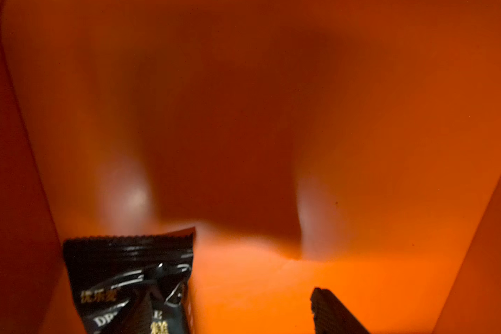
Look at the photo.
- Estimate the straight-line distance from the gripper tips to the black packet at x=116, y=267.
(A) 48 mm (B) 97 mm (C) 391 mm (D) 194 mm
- A
